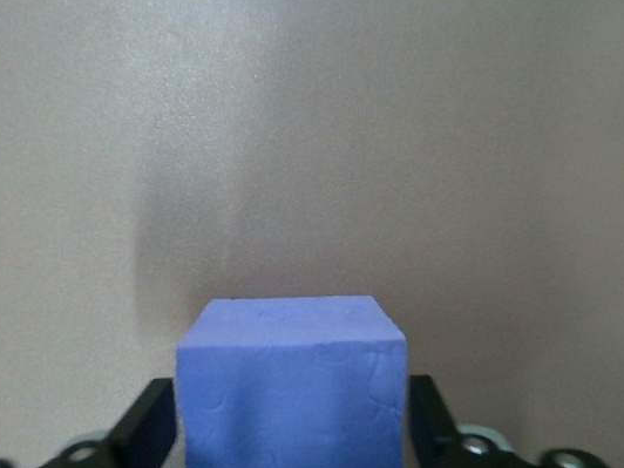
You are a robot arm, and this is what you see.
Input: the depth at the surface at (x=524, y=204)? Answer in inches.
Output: 7.1 inches
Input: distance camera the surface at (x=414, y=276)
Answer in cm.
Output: 17.9 centimeters
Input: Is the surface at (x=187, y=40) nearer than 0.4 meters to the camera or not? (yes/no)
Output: yes
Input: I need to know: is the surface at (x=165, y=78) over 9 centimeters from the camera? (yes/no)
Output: yes
